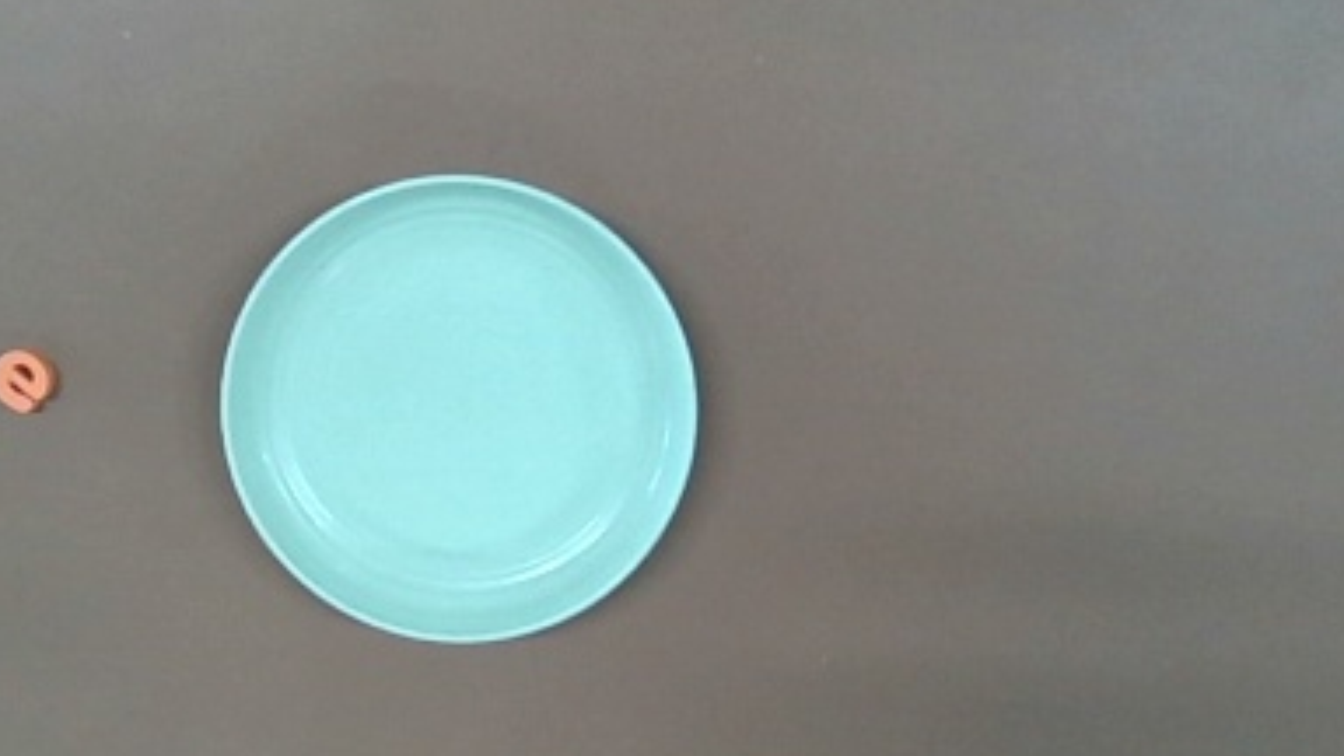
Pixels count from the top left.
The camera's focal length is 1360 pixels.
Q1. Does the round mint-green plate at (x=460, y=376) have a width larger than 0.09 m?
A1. yes

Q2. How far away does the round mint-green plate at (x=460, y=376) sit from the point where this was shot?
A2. 58.2 cm

